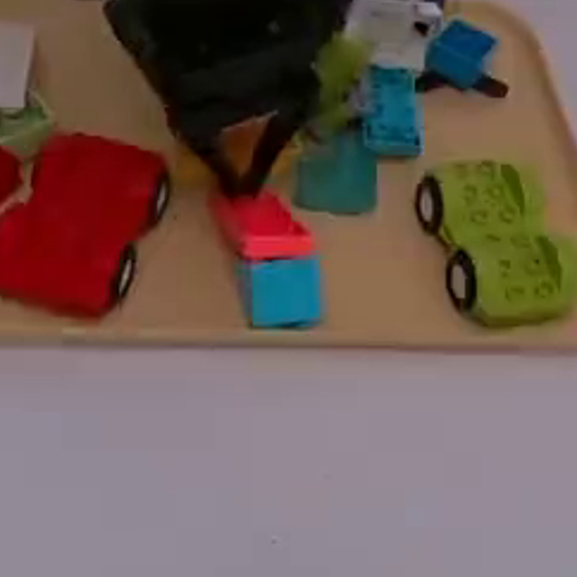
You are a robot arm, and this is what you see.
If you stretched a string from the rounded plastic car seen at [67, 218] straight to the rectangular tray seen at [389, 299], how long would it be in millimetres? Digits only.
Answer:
155
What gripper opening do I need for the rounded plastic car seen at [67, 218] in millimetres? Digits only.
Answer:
56
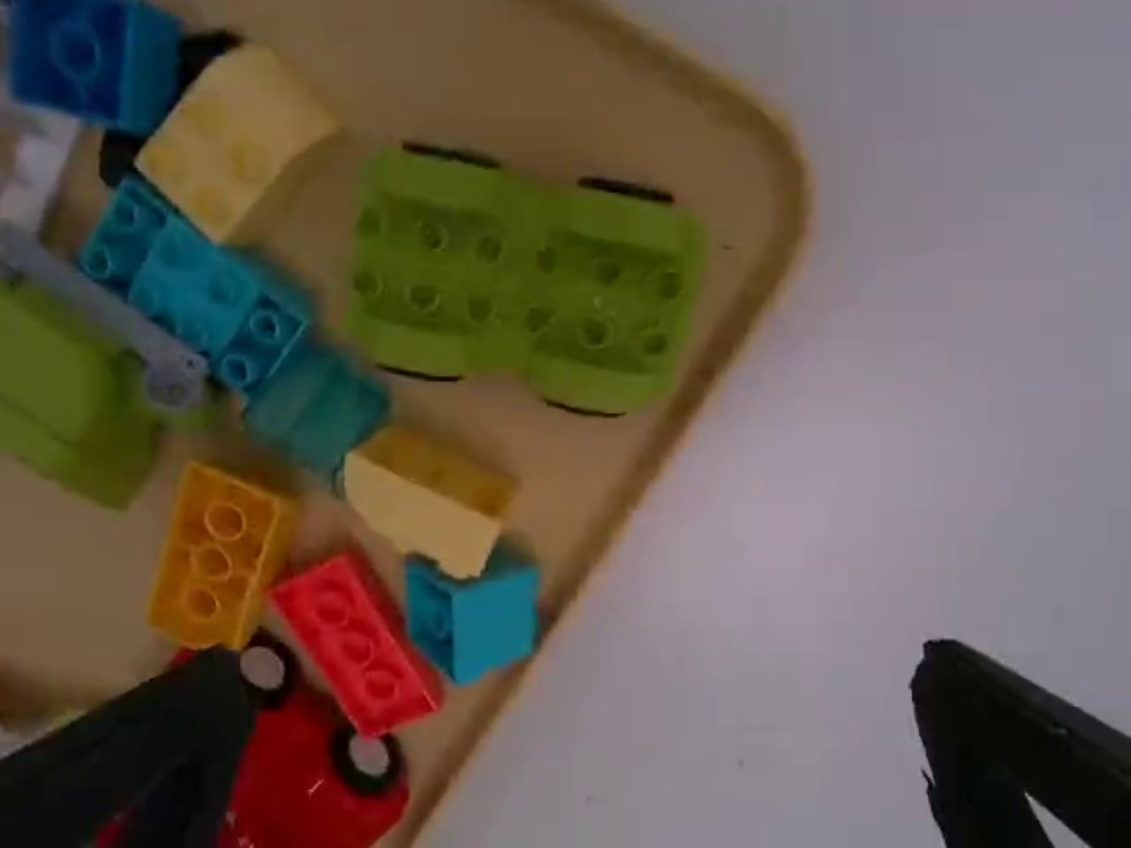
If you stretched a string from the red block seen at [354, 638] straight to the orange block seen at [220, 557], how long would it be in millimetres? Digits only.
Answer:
50
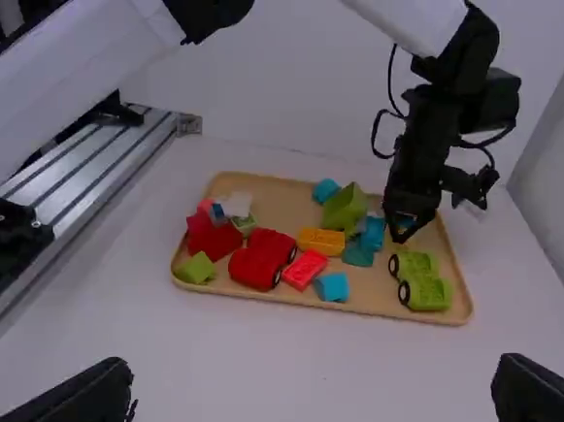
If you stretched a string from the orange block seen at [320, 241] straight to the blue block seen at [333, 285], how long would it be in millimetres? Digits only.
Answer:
81
